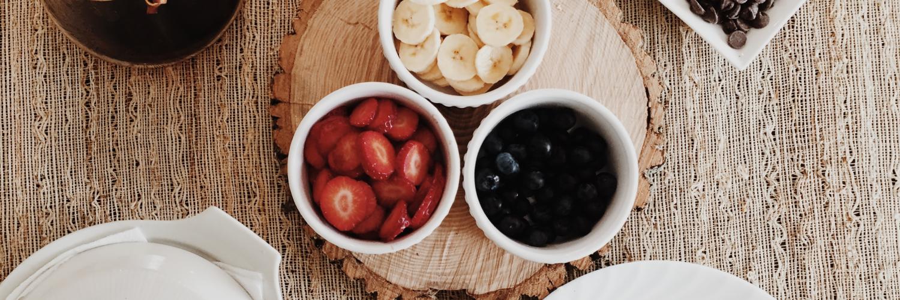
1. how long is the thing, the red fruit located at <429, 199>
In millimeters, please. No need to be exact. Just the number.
35
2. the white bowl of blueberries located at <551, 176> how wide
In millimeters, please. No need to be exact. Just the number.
95
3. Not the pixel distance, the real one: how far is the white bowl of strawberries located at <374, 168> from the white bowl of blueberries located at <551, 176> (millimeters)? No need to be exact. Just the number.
103
